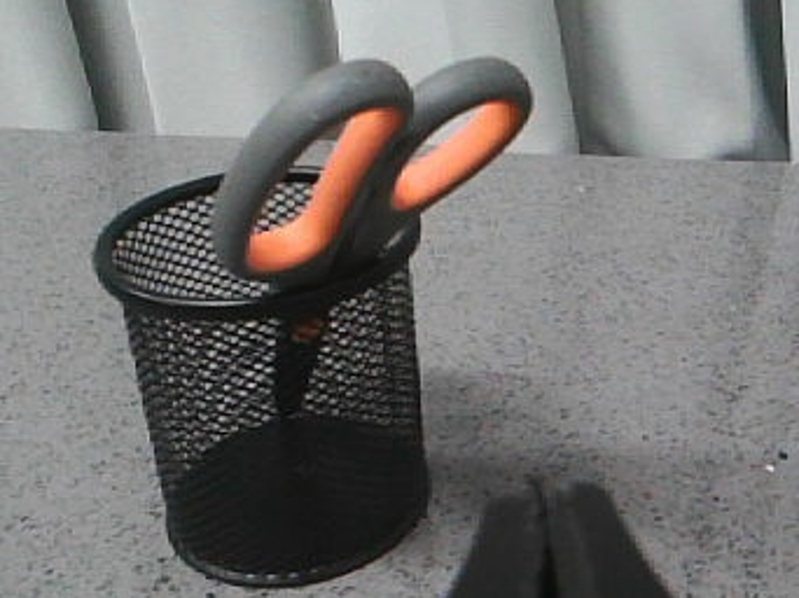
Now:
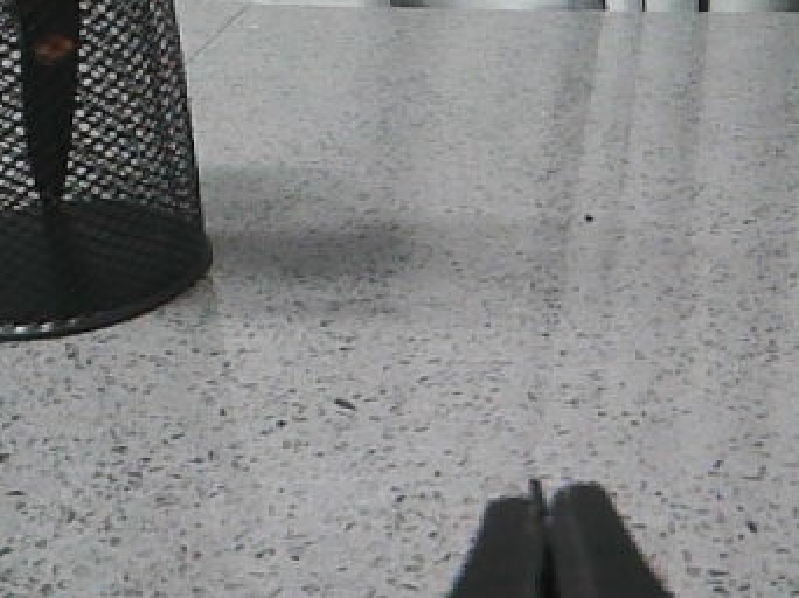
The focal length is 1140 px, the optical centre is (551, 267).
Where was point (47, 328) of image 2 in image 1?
[293, 577]
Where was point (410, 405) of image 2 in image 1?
out of view
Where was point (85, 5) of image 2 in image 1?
[341, 317]
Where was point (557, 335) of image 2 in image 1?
out of view
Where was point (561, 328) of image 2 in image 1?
out of view
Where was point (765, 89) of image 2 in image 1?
out of view
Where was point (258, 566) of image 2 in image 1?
out of view
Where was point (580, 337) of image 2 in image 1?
out of view
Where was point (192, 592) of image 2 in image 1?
out of view
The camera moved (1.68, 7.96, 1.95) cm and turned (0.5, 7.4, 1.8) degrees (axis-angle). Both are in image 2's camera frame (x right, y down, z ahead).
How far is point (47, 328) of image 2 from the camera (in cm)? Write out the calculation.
Match in image 1: (293, 577)
Lens distortion: small
Corrected for the turn = (293, 577) rotated by (-0.5, -7.4, -1.8) degrees = (142, 611)
Parallax in y = 611 − 328 = 283 px
Pixels from centre = 611 − 267 = 344 px
Depth = (focal length × move down − pixels from centre × move ahead) / parallax = (1140 × 7.96 − 344 × 1.95) / 283 = (9074.4 − 670.8) / 283 = 8403.6 / 283 = 29.7 cm
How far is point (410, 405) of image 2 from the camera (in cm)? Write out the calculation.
Match in image 1: out of view, so can't triangulate
Estimated depth ≈ 27.3 cm
